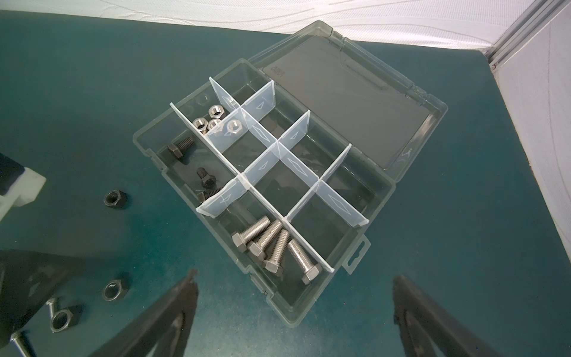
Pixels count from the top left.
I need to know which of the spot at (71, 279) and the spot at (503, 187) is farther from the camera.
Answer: The spot at (503, 187).
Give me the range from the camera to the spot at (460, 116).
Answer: 36.3 cm.
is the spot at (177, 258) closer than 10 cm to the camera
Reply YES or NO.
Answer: NO.
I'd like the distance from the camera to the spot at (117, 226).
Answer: 27.5 cm.
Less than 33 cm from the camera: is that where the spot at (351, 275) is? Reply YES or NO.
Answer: YES.
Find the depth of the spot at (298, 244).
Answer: 25.9 cm.
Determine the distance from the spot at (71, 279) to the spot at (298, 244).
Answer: 28.8 cm.
